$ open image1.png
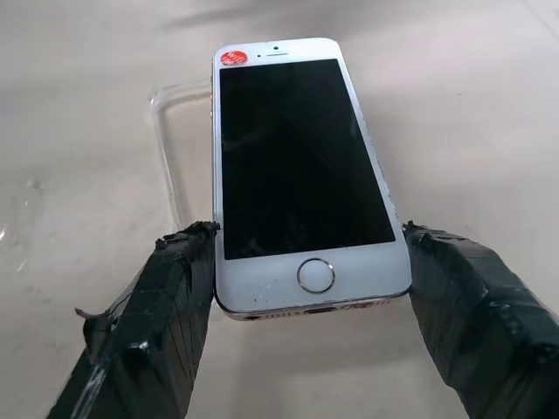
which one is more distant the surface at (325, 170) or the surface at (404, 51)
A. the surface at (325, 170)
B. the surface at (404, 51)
B
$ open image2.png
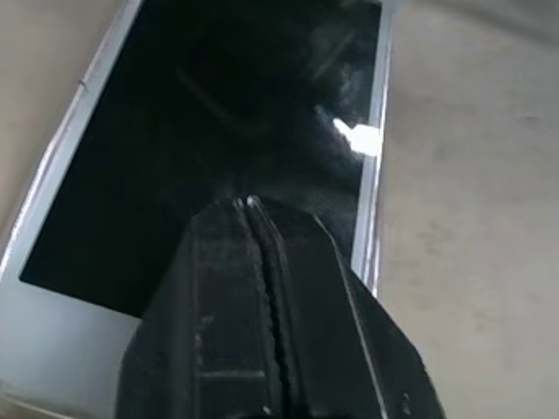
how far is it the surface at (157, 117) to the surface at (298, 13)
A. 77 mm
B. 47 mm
B
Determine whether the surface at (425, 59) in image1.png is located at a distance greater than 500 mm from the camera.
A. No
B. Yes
A
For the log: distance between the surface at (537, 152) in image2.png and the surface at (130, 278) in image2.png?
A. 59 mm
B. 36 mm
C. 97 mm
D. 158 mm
C
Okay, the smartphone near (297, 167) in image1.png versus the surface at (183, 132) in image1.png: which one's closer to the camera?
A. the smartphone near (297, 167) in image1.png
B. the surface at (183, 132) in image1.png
A
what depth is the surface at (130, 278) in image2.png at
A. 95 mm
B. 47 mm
A
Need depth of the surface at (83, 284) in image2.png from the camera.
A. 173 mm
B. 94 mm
B
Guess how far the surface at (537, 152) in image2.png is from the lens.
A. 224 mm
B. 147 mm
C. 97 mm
B
